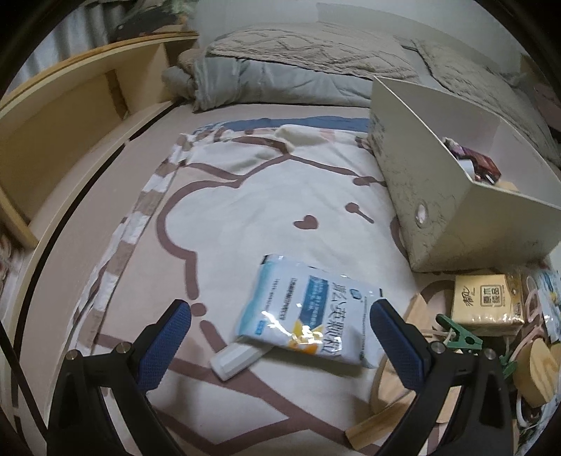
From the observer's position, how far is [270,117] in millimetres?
450

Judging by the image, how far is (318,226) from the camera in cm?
21.7

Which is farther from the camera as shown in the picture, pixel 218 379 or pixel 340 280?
pixel 340 280

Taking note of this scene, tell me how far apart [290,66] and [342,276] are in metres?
0.599

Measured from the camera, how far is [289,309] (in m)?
0.133

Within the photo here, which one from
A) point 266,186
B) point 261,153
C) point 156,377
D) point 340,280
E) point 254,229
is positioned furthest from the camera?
point 261,153

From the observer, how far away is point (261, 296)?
0.450ft

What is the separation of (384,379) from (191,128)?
1.829ft

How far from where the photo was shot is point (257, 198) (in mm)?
245

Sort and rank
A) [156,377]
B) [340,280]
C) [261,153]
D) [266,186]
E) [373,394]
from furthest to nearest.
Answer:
[261,153] > [266,186] > [340,280] > [373,394] > [156,377]

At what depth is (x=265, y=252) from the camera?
0.196m

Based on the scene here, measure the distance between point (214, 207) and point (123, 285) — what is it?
0.129 metres

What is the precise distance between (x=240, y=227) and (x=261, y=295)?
3.75 inches

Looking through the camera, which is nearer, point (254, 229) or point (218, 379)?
point (218, 379)

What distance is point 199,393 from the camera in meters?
0.113

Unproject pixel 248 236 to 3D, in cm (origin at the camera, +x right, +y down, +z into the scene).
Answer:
(-2.9, -0.4, 20.8)

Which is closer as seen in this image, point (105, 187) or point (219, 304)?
point (219, 304)

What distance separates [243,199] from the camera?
0.243 meters

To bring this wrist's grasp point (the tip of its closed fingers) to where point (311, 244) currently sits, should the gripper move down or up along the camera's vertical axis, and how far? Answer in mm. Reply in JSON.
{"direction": "up", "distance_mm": 30}

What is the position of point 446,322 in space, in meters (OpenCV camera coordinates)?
(0.131, 0.064, 0.121)

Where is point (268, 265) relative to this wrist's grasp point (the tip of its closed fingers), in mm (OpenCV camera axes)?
(-7, -17, 25)

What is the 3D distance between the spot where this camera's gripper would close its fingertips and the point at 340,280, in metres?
0.055

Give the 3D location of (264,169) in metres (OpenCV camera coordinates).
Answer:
(-0.019, -0.096, 0.284)

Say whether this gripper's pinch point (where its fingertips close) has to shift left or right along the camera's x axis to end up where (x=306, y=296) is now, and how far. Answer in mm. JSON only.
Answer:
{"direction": "right", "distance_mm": 19}

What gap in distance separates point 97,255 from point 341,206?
312 millimetres

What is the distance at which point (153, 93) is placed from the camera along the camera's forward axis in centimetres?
58.1

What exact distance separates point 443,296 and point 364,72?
64.0 centimetres
